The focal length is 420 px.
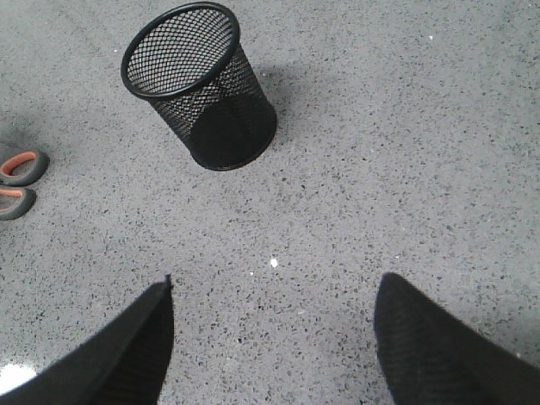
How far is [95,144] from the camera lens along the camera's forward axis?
1.365 feet

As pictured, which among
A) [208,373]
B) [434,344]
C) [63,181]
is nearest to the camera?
[434,344]

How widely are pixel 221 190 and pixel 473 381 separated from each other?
0.936 ft

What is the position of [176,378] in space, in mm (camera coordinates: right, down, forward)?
(-61, 114, 279)

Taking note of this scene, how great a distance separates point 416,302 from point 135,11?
20.55 inches

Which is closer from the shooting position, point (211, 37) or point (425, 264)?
point (425, 264)

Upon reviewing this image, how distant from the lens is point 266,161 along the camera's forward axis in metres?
0.34

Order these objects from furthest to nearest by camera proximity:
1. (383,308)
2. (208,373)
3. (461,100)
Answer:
1. (461,100)
2. (208,373)
3. (383,308)

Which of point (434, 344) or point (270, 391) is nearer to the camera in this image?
point (434, 344)

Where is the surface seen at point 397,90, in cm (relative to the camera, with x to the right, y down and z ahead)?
(10.1, -8.9, 33.2)

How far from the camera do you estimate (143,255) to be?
1.096 feet

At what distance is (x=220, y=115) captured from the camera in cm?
29.7

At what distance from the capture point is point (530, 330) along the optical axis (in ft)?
0.75

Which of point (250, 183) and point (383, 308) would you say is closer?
point (383, 308)

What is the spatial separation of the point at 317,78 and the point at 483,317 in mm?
227

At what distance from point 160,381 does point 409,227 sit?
213 millimetres

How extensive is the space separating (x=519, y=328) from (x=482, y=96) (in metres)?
0.16

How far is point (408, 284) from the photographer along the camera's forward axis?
0.10m

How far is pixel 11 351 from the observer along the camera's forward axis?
0.33 meters

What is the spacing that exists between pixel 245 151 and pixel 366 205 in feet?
0.35

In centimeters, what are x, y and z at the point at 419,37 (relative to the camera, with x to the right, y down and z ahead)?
(12.5, -13.7, 34.9)

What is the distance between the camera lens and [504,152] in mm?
280

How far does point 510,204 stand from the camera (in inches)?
10.33
